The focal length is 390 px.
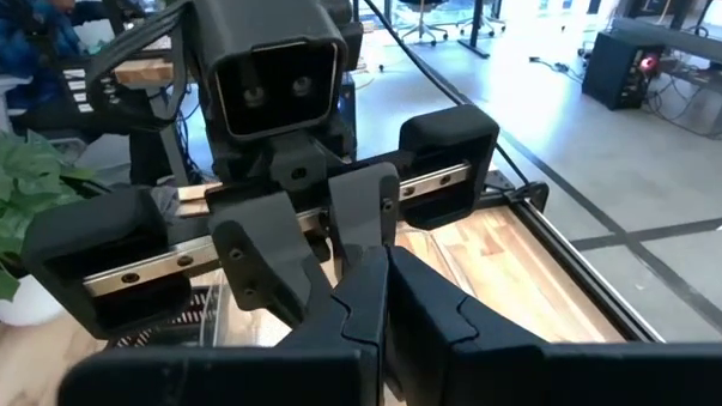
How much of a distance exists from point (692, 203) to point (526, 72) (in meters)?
2.24

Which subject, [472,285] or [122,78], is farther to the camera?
[122,78]

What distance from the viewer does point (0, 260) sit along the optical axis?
13.81 inches

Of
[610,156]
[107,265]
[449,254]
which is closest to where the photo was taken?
[107,265]

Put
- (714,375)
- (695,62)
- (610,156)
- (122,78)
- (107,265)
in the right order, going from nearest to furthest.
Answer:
(714,375) → (107,265) → (122,78) → (610,156) → (695,62)

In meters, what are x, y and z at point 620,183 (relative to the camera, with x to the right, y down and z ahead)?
(1.466, -0.108, 2.196)

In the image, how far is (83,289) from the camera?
0.14 m

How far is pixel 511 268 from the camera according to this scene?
0.53 m

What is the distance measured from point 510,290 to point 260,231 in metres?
0.45

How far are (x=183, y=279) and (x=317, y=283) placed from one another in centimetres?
7.2

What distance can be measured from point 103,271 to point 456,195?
0.16 metres

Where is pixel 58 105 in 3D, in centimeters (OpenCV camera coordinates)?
(-121.3, -38.8, 153.0)

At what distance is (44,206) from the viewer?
0.38m

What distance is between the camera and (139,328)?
0.516ft

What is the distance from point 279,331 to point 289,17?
1.299 ft

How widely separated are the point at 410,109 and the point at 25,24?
7.768ft

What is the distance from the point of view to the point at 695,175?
224.8cm

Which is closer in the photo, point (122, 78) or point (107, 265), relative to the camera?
point (107, 265)

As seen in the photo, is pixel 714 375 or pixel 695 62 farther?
pixel 695 62

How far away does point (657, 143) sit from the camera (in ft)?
8.48

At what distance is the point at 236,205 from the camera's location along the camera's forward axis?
0.13m

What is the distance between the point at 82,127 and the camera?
5.047 ft

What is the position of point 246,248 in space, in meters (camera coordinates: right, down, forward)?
(-0.041, 0.016, 0.139)
